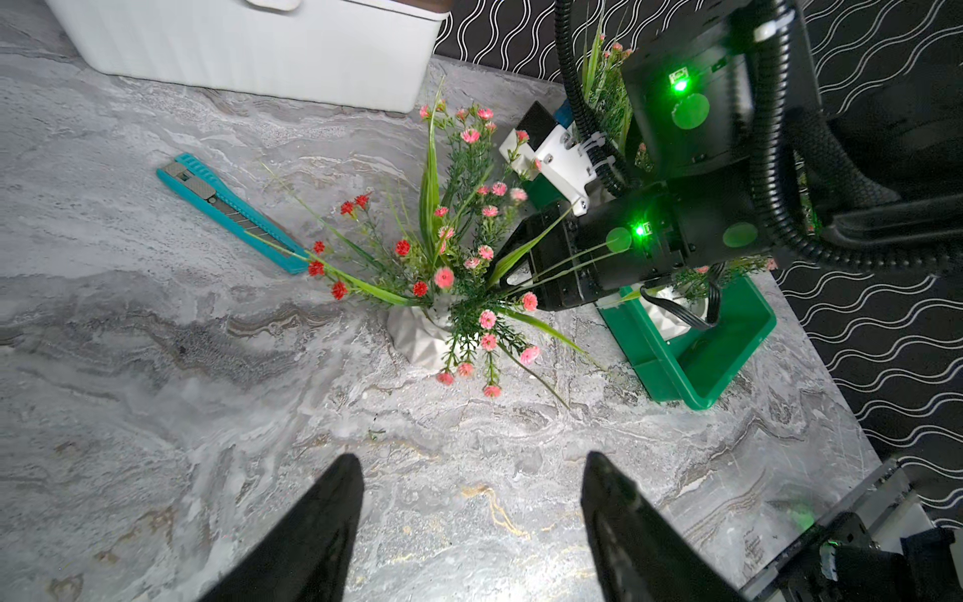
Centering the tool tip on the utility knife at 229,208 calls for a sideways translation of twenty-two centimetres left.
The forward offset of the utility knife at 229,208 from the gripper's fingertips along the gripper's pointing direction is twenty-four centimetres.
